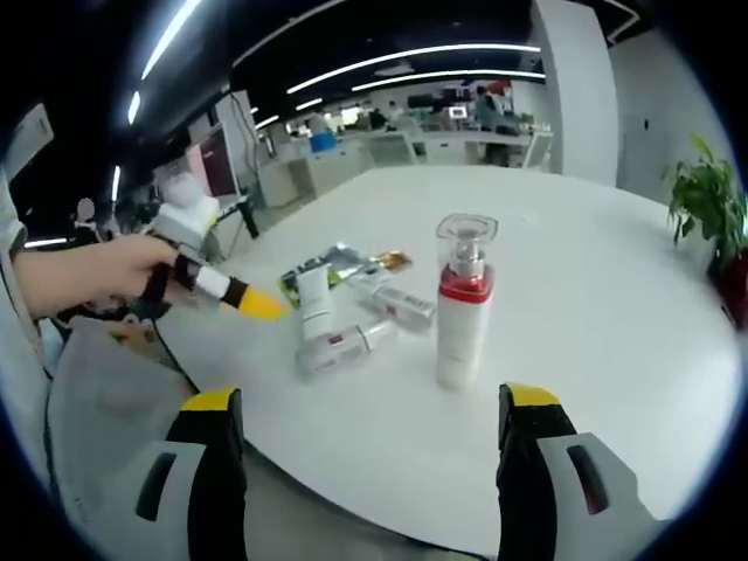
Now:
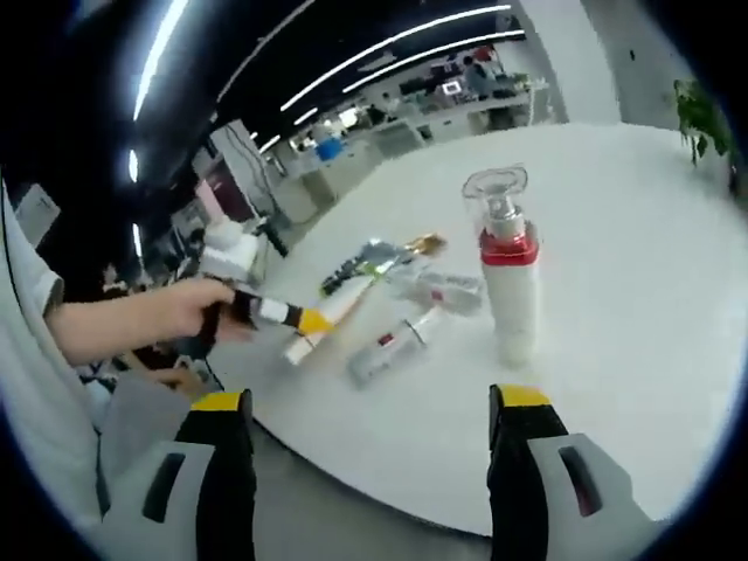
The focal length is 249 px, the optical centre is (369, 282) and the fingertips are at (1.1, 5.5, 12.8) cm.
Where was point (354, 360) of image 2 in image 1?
[303, 352]
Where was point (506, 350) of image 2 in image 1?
[444, 372]
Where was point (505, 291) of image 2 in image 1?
[453, 323]
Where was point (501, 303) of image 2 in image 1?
[447, 332]
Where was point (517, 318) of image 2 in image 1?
[458, 348]
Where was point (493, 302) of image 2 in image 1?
[440, 329]
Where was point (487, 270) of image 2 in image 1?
[442, 301]
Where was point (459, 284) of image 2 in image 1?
[415, 305]
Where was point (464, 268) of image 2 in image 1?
[423, 291]
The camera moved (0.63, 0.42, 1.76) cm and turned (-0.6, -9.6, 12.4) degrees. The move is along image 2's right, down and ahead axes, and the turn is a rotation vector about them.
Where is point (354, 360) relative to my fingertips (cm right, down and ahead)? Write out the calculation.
In image 1: (303, 352)
Lens distortion: small
Without the rotation = (303, 352) rotated by (0.6, 9.6, -12.4) degrees = (362, 355)
Parallax in x = 362 - 354 = 8 px, too small to triangulate
Estimated depth ~ 26.4 cm
Right of the camera ~ -1.6 cm
Down from the camera ~ 8.6 cm
Offset = (right, down, depth) - fingertips = (-1.6, 8.6, 26.4) - (1.1, 5.5, 12.8) = (-2.7, 3.1, 13.6) cm
Between the fingers? no
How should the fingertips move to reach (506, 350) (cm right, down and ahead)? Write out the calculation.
In image 1: (444, 372)
Lens distortion: too large to triangulate
Estimated depth ~ 18.9 cm
Right of the camera ~ 12.1 cm
Down from the camera ~ 6.0 cm
Offset = (right, down, depth) - fingertips = (12.1, 6.0, 18.9) - (1.1, 5.5, 12.8) = (11.0, 0.5, 6.1) cm
Between the fingers? no
